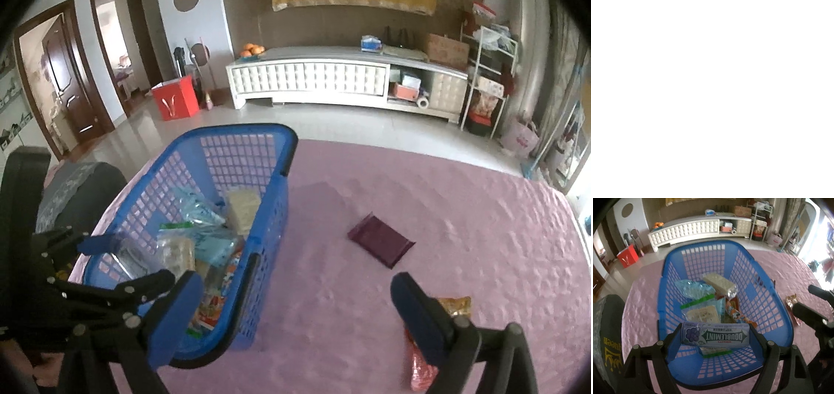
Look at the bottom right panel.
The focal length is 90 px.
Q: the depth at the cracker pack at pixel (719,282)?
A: 9.1 in.
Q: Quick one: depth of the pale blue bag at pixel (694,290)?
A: 7.2 in.
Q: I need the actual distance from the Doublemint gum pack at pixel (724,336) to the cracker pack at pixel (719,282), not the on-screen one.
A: 6.2 in.
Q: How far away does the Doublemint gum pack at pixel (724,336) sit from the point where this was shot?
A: 3.8 in.
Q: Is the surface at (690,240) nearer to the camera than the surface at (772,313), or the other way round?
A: The surface at (772,313).
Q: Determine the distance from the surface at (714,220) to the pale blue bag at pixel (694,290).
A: 56.6 in.
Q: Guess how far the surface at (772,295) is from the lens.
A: 5.0 in.
